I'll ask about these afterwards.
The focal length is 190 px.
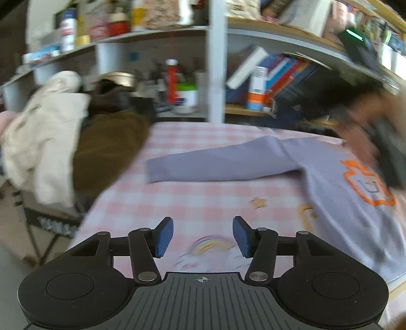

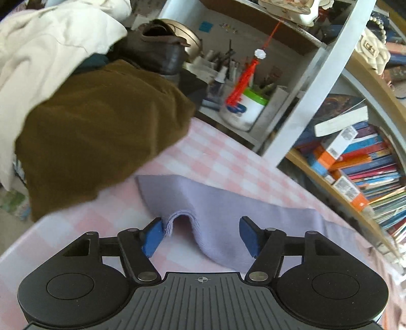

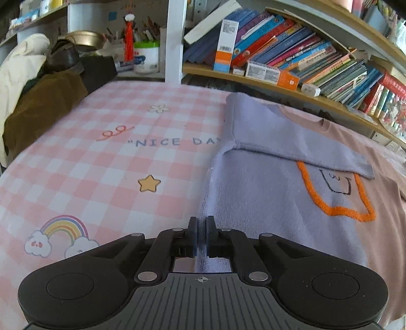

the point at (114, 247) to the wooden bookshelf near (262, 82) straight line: 48.7 cm
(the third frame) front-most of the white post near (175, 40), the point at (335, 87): the white post near (175, 40)
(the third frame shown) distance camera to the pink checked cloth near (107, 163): 22.3 cm
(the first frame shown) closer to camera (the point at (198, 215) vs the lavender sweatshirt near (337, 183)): the point at (198, 215)
